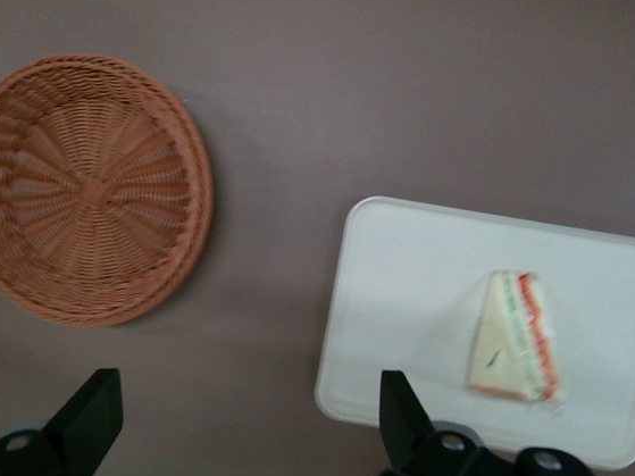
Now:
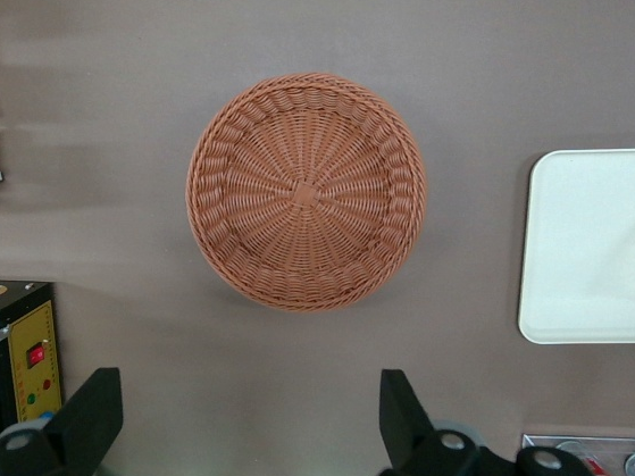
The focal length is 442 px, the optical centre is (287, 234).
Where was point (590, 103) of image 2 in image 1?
[419, 153]
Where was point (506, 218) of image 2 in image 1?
[316, 263]
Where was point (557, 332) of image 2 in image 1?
[361, 408]
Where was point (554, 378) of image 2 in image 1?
[354, 464]
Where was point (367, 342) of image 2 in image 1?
[147, 377]
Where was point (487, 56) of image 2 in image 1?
[315, 81]
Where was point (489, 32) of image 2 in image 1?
[319, 57]
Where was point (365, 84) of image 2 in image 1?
[182, 87]
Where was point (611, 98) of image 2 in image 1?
[442, 151]
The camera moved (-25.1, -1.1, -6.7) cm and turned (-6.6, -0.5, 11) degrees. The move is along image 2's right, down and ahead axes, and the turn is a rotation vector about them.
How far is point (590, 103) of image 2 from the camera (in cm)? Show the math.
Match in image 1: (419, 153)
Lens distortion: small
Corrected for the turn = (419, 153) rotated by (6.6, 0.5, -11) degrees = (404, 74)
Parallax in x = 404 - 590 = -186 px
Pixels from centre = 404 - 287 = 117 px
Depth = (focal length · move right - pixels from centre · move ahead) / parallax = (442 · (-25.1) - 117 · (-6.7)) / (-186) = (-11094.2 - (-783.9)) / (-186) = -10310.3 / (-186) = 55.4 cm
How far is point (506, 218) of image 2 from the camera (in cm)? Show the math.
Match in image 1: (316, 263)
Lens distortion: small
Corrected for the turn = (316, 263) rotated by (6.6, 0.5, -11) degrees = (320, 206)
Parallax in x = 320 - 506 = -186 px
Pixels from centre = 320 - 287 = 33 px
Depth = (focal length · move right - pixels from centre · move ahead) / parallax = (442 · (-25.1) - 33 · (-6.7)) / (-186) = (-11094.2 - (-221.1)) / (-186) = -10873.1 / (-186) = 58.5 cm
